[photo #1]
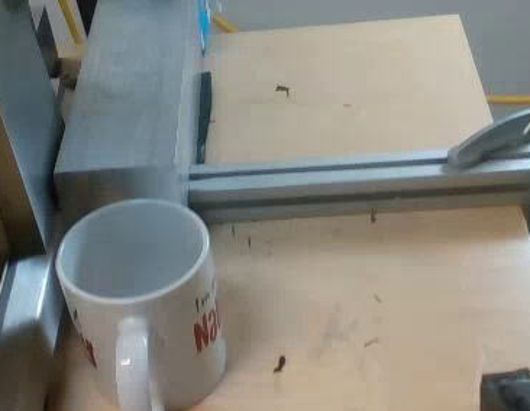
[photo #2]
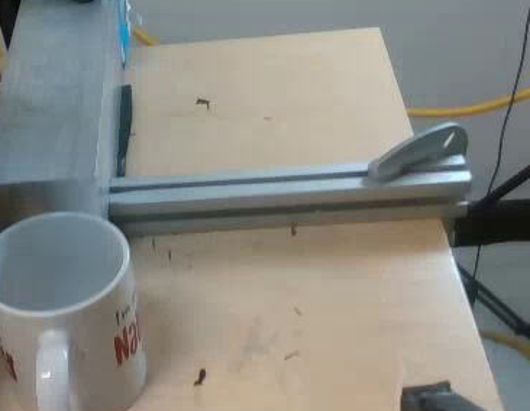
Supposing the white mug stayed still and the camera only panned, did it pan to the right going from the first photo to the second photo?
Yes
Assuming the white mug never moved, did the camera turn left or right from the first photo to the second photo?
Right
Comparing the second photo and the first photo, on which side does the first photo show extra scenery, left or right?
Left
